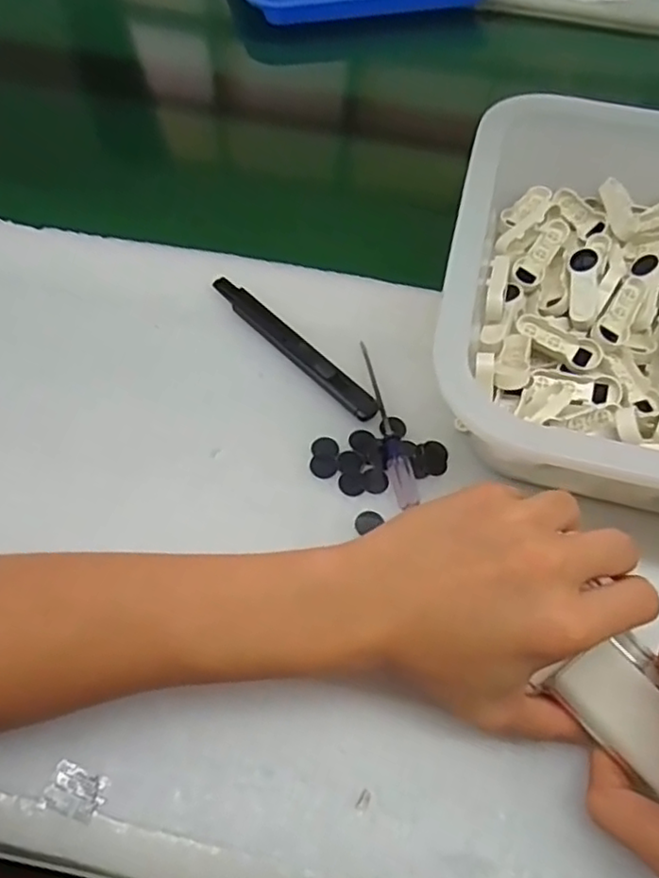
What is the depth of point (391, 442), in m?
0.358
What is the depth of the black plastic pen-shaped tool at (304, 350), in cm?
38.7
